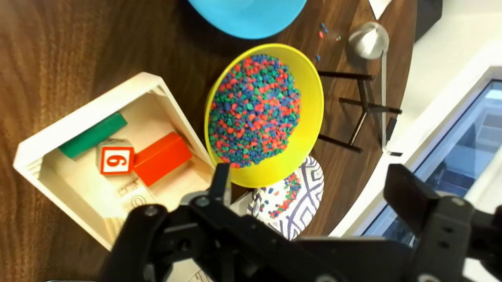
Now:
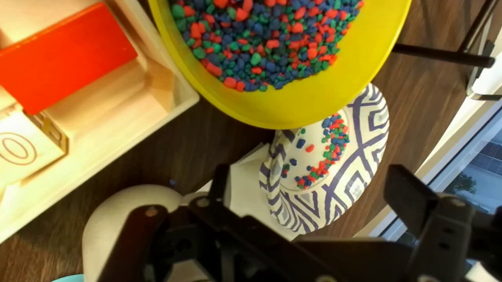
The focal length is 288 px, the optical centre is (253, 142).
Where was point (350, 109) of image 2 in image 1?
[300, 168]
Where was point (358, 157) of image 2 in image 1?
[307, 197]
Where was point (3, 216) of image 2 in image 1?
hidden
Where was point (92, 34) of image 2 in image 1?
[175, 150]
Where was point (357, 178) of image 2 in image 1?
[307, 211]
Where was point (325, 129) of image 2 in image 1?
[286, 181]
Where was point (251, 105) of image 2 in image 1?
[244, 176]
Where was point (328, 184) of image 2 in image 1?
[289, 215]
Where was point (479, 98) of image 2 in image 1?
[390, 153]
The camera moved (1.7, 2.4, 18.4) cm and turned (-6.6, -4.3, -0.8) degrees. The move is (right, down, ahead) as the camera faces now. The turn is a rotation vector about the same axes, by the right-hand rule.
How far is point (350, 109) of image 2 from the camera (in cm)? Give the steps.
Match in image 1: (300, 168)
Lens distortion: small
Corrected for the turn = (300, 168) rotated by (6.6, 4.3, 0.8) degrees = (322, 136)
Parallax in x = 322 - 350 = -28 px
Pixels from centre = 322 - 253 = 69 px
Depth = (focal length × move right - pixels from centre × move ahead) / parallax = (288 × 1.7 - 69 × 18.4) / (-28) = (489.6 - 1269.6) / (-28) = -780 / (-28) = 27.9 cm
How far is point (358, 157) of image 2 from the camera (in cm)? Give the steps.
Match in image 1: (307, 197)
Lens distortion: small
Corrected for the turn = (307, 197) rotated by (6.6, 4.3, 0.8) degrees = (328, 165)
Parallax in x = 328 - 358 = -30 px
Pixels from centre = 328 - 253 = 75 px
Depth = (focal length × move right - pixels from centre × move ahead) / parallax = (288 × 1.7 - 75 × 18.4) / (-30) = (489.6 - 1380) / (-30) = -890.4 / (-30) = 29.7 cm
